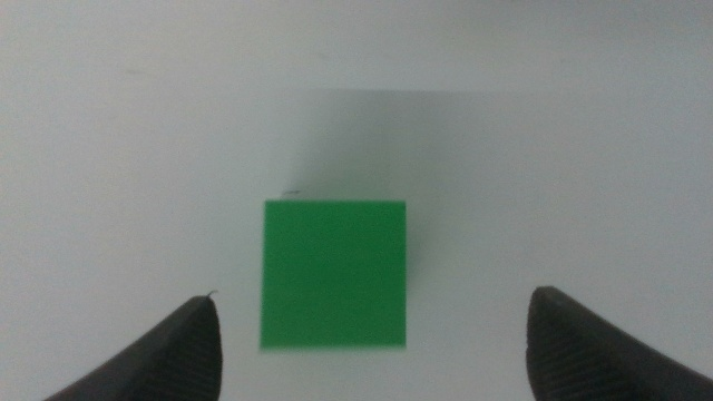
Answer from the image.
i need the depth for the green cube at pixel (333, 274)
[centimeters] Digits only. 17.1
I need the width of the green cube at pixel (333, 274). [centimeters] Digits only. 5.1
